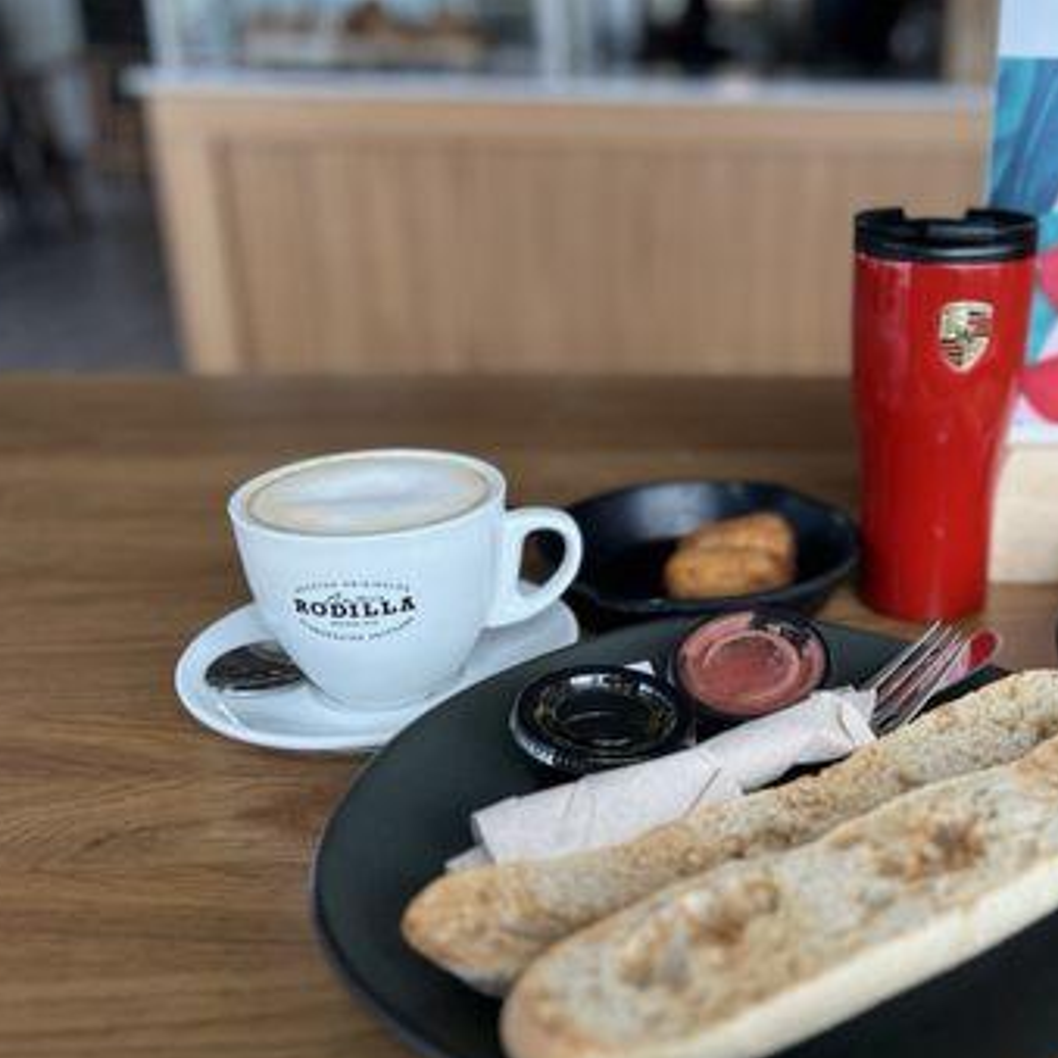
the white saucer range from camera:
24.5 inches
lens-to-crusty bread crust near (x=881, y=894) distance:
18.9 inches
the red travel mug-the white paper napkin near (x=669, y=781) closer to camera:
the white paper napkin
additional distance the white ceramic cup near (x=394, y=582) beyond the point at (x=379, y=891):
3.4 inches
the crusty bread crust near (x=881, y=894) to the white paper napkin near (x=669, y=781) straight line:
3.5 inches
